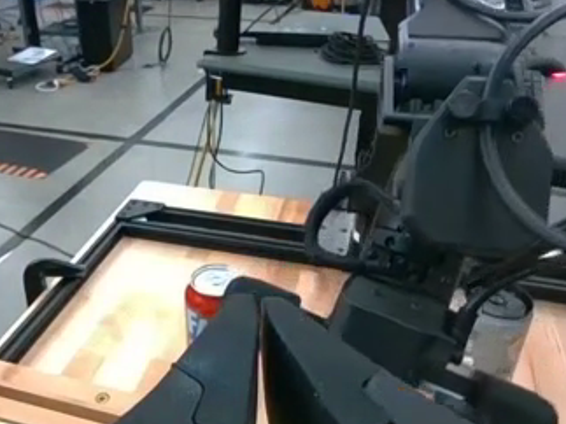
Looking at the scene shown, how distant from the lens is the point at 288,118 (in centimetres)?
367.9

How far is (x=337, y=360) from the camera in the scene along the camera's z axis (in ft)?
0.257

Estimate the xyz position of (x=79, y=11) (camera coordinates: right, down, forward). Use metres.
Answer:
(-1.597, -1.577, 4.293)

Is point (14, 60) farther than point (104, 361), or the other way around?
point (14, 60)

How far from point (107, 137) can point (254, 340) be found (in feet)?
11.095

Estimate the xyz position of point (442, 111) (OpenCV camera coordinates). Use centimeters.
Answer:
(6.8, -4.4, 25.9)

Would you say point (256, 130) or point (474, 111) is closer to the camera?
point (474, 111)

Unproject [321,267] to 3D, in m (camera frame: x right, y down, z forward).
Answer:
(0.049, 0.076, 0.789)

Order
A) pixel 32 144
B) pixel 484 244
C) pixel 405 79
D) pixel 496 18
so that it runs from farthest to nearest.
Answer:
pixel 32 144 > pixel 496 18 > pixel 405 79 > pixel 484 244

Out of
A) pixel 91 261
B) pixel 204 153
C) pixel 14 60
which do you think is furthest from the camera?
pixel 14 60

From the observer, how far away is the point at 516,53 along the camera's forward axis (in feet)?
0.866

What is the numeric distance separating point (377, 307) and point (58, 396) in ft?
0.708

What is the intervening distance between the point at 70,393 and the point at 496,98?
29.7cm

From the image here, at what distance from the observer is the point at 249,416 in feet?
0.210

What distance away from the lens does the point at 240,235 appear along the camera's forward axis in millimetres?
828

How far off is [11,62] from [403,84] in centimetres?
447.3

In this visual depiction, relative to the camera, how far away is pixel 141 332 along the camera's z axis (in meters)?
0.651

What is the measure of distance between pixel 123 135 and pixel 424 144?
10.639 feet

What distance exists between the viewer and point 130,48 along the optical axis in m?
4.753

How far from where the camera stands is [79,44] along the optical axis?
4589 mm

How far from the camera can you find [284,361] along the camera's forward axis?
0.083 metres

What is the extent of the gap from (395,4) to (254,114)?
126.02 inches

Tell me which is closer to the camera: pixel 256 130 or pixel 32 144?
pixel 32 144
